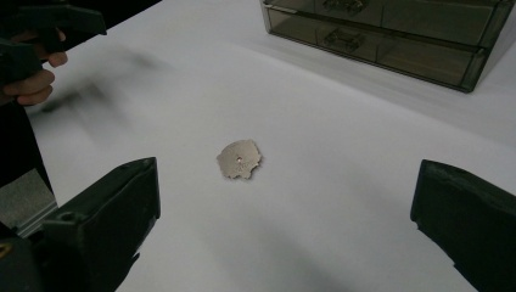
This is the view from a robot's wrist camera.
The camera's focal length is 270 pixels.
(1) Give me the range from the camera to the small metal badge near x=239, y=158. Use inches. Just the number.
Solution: 8.6
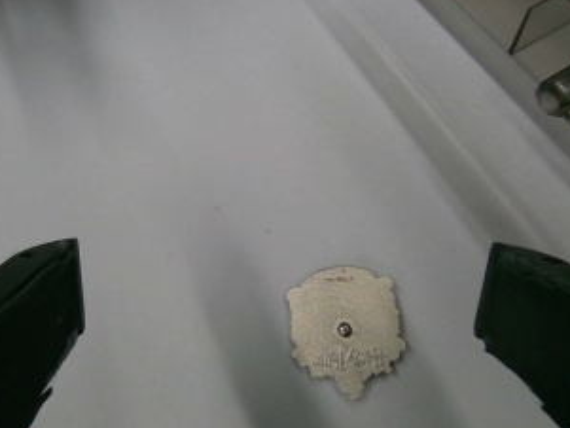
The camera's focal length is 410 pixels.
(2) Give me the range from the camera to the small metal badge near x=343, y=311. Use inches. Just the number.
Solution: 5.3
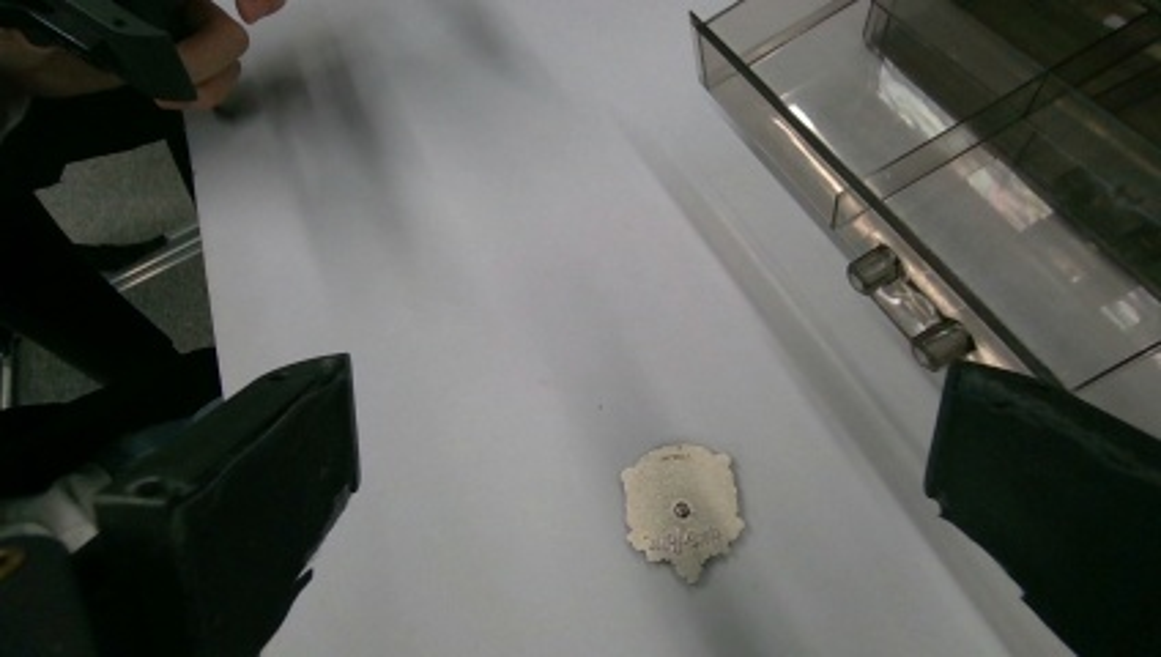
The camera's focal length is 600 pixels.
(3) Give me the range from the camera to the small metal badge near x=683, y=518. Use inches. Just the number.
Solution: 7.0
